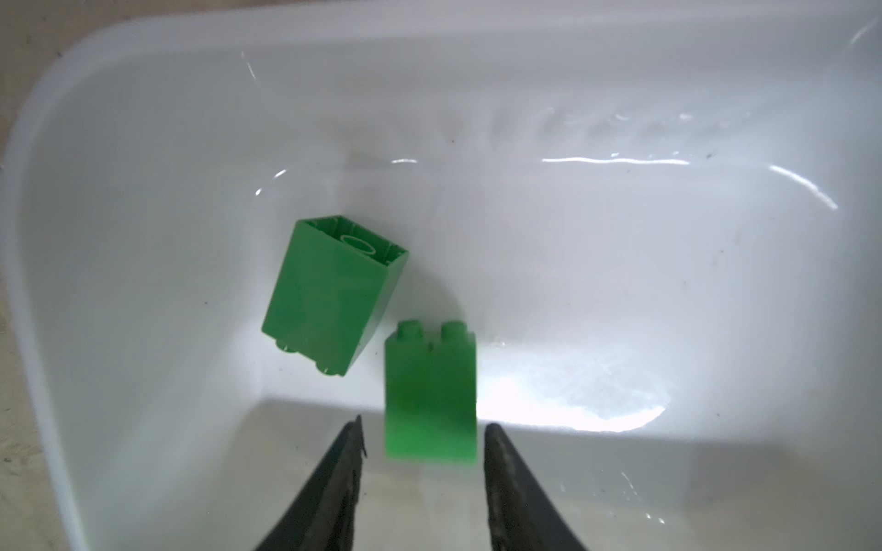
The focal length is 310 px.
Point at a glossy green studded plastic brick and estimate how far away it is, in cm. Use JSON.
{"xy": [430, 396], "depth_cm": 11.4}
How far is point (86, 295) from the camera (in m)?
0.082
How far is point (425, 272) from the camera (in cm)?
12.4
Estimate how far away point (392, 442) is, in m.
0.118
